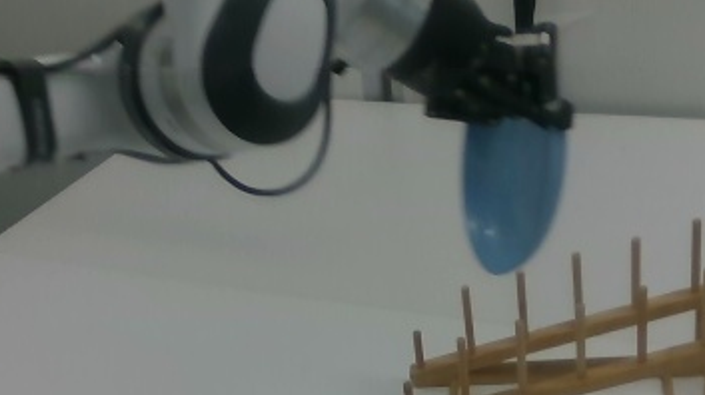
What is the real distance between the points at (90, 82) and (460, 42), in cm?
24.8
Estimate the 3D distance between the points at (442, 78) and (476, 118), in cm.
9.7
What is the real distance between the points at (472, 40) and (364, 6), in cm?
9.4
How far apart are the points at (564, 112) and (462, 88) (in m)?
0.09
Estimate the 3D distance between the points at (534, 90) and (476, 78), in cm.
4.9
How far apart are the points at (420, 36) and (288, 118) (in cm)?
13.8
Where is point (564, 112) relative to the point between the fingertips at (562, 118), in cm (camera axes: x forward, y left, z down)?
-2.1, 0.2, 0.0
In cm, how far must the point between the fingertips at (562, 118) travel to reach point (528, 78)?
5.2
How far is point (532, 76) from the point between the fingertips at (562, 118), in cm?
5.3
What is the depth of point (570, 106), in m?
0.92
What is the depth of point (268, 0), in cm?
70.4
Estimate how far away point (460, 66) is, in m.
0.83
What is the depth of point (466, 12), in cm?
82.5
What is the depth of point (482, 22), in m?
0.83
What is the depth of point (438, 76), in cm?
83.5
